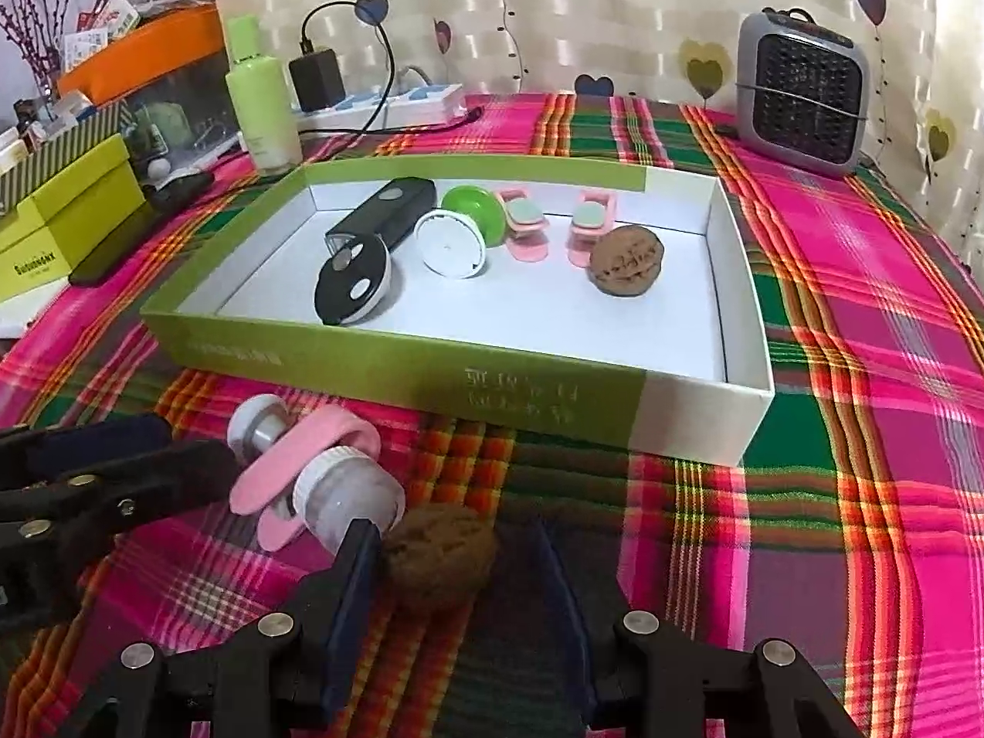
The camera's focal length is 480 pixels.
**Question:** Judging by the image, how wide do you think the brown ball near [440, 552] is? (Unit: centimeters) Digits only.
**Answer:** 2.6

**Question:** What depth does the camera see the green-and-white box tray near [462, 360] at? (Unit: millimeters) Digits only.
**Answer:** 134

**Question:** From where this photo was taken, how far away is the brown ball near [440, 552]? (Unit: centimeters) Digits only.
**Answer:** 10.5

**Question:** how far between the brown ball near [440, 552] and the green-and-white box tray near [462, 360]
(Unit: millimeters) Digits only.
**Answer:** 55

